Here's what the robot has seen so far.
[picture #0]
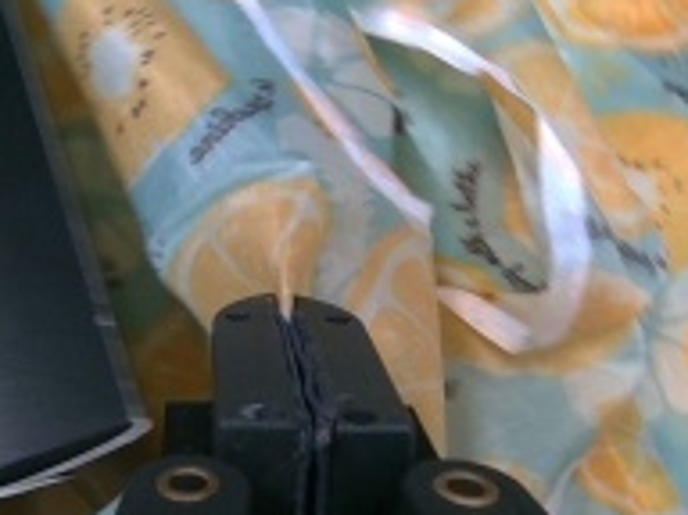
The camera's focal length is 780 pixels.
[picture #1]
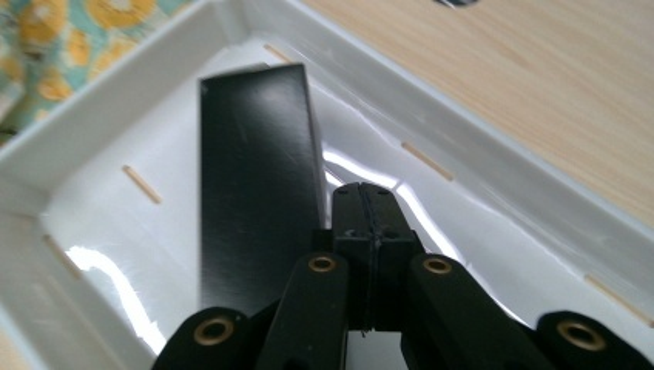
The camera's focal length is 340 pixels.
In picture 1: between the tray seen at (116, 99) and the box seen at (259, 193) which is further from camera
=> tray
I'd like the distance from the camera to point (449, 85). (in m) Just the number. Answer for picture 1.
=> 0.213
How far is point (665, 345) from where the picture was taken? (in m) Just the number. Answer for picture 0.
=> 0.184
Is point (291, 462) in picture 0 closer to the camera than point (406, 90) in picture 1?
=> yep
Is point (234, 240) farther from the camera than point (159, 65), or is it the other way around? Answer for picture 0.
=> point (159, 65)
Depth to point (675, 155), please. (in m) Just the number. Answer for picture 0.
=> 0.199
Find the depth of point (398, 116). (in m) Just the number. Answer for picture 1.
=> 0.202
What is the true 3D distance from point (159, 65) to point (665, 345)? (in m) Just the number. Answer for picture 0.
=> 0.124
